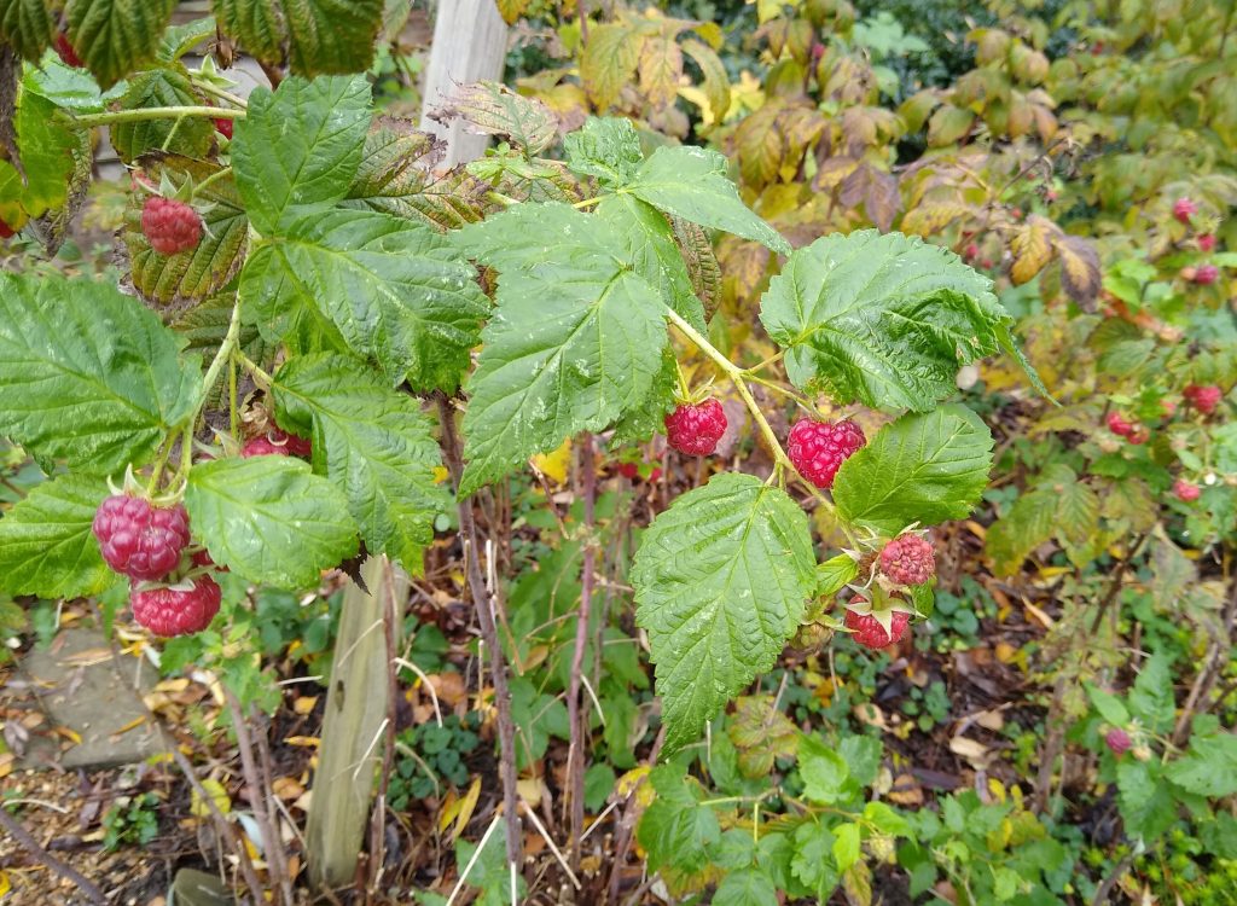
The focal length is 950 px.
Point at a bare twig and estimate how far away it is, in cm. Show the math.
Pixel: (486, 632)
Opposite edges: (442, 394), (520, 865)
Size in pixels = sqrt((520 - 442)**2 + (865 - 394)**2) = 477 px
Physical size ~ 19.0 cm
Distance from the camera = focal length * physical size / size in pixels = 950 * 19.0 / 477 = 37.8 cm
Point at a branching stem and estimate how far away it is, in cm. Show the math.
Pixel: (154, 115)
Opposite edges: (69, 120), (243, 110)
Size in pixels = sqrt((243 - 69)**2 + (120 - 110)**2) = 174 px
Physical size ~ 4.4 cm
Distance from the camera = focal length * physical size / size in pixels = 950 * 4.4 / 174 = 24.0 cm
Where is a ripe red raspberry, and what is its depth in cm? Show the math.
Pixel: (140, 536)
Opposite edges: (94, 518), (179, 550)
Size in pixels = sqrt((179 - 94)**2 + (550 - 518)**2) = 91 px
Physical size ~ 2.0 cm
Distance from the camera = focal length * physical size / size in pixels = 950 * 2.0 / 91 = 20.9 cm
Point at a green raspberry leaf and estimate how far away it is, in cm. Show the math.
Pixel: (555, 336)
Opposite edges: (510, 471), (586, 214)
Size in pixels = sqrt((586 - 510)**2 + (471 - 214)**2) = 268 px
Physical size ~ 6.3 cm
Distance from the camera = focal length * physical size / size in pixels = 950 * 6.3 / 268 = 22.3 cm
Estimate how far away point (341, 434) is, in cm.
23.0
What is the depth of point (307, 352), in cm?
24.1
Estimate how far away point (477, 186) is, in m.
0.28
